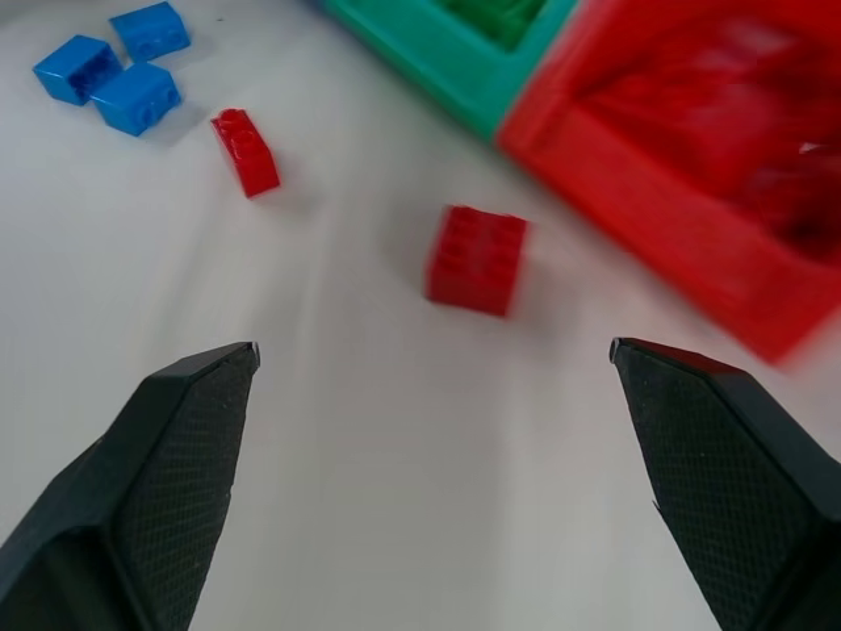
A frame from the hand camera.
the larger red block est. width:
3.2 centimeters
